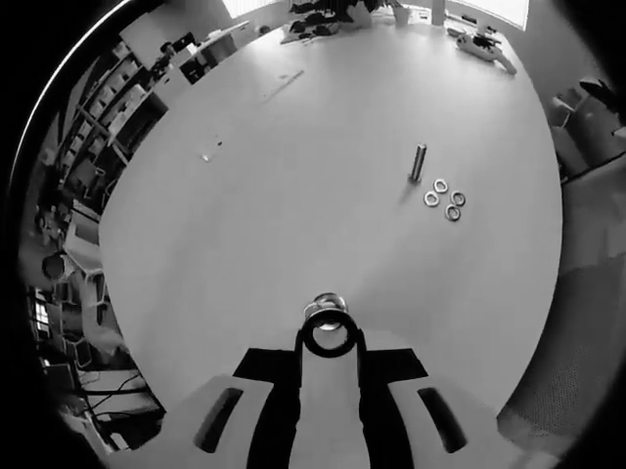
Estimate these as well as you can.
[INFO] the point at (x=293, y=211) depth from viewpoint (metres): 0.24
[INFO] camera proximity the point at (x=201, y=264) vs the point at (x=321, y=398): point at (x=321, y=398)
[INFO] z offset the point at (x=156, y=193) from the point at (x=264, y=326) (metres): 0.12
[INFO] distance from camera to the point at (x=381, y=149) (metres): 0.24
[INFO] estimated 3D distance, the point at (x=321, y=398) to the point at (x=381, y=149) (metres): 0.30
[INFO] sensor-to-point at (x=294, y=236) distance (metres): 0.23
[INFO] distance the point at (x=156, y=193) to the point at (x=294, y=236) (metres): 0.37
